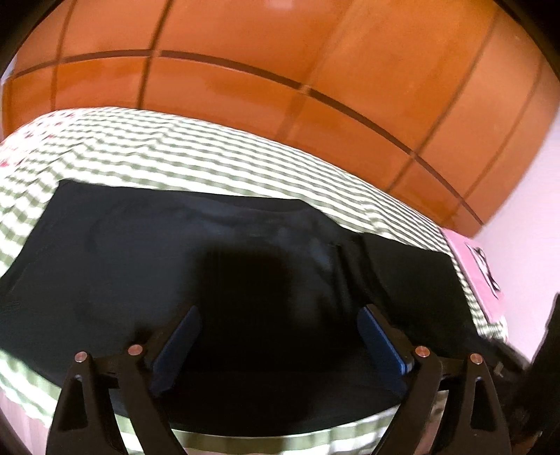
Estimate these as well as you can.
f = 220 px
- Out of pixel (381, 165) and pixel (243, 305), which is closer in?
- pixel (243, 305)
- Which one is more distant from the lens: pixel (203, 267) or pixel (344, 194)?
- pixel (344, 194)
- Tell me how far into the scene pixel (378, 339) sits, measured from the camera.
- 82 millimetres
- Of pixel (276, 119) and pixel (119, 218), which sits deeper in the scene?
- pixel (276, 119)
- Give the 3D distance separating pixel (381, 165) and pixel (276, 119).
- 331 millimetres
